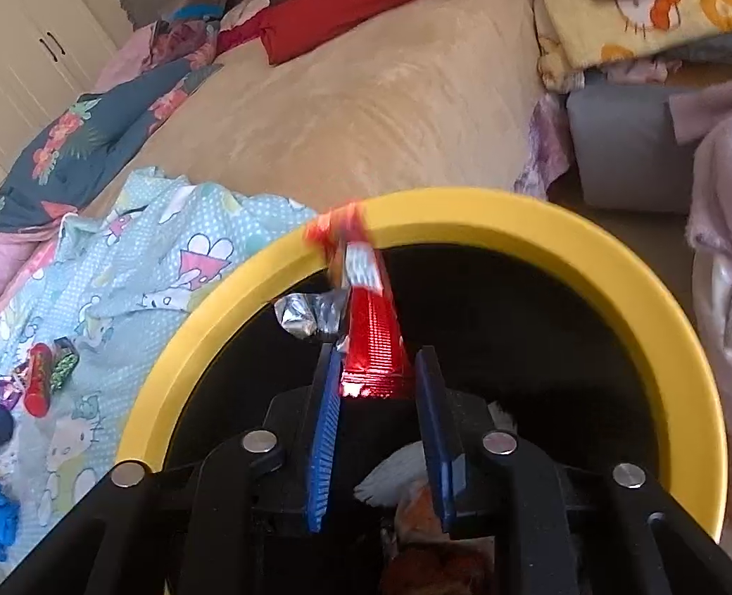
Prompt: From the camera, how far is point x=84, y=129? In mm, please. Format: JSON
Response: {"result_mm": 842}

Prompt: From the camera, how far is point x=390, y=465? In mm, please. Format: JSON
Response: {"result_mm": 341}

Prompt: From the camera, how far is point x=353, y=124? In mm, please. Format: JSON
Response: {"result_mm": 390}

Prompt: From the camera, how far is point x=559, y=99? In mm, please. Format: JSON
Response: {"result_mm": 590}

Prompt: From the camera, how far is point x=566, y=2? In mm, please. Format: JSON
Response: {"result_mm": 454}

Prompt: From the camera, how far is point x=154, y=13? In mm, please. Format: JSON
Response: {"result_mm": 1616}

